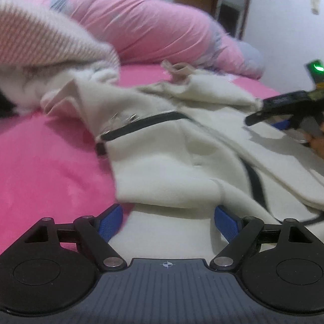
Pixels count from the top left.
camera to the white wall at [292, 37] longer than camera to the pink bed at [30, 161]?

Yes

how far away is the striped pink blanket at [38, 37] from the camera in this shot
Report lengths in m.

About 0.202 m

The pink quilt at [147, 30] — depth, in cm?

About 47.5 cm

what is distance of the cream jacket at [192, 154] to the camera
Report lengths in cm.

About 19.8 cm

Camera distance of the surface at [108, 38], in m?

About 0.454 m

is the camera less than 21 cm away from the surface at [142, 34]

No

